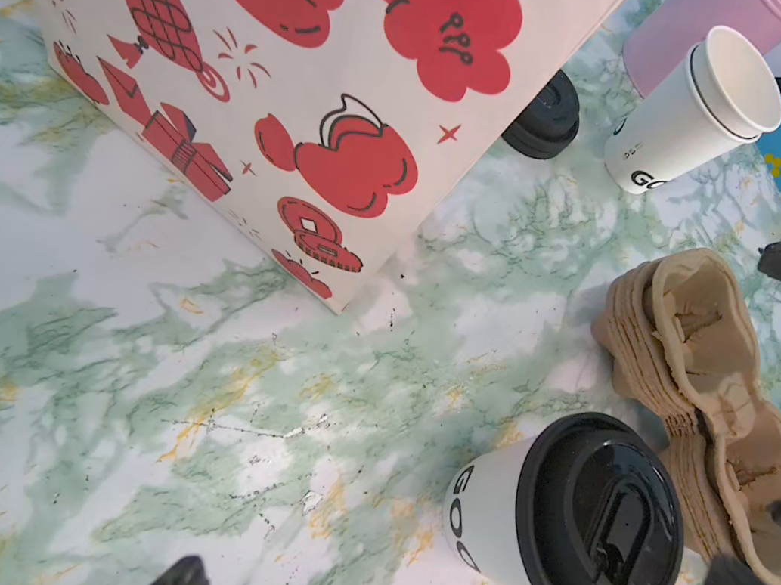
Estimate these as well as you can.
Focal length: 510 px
<question>Looking at this frame, how far are the fingertips from the red-and-white paper bag at <324, 66>?
[1] 32.0 centimetres [2] 21.9 centimetres [3] 14.9 centimetres [4] 10.2 centimetres</question>
<answer>[3]</answer>
<question>Give the horizontal offset in the image from the fingertips to the brown pulp cup carrier at <710, 380>.
[1] 18.6 centimetres to the left [2] 18.6 centimetres to the right</question>
<answer>[2]</answer>
<question>How far ahead of your fingertips is the brown pulp cup carrier at <710, 380>, counting only the way the gripper faces?
[1] 14.7 centimetres [2] 23.2 centimetres</question>
<answer>[2]</answer>
